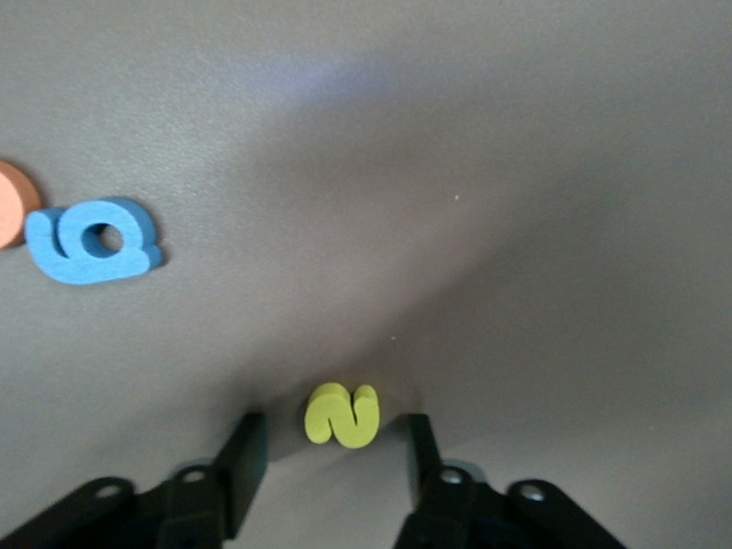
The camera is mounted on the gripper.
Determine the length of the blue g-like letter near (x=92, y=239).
3.6 centimetres.
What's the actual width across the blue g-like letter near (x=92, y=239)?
2.4 centimetres.
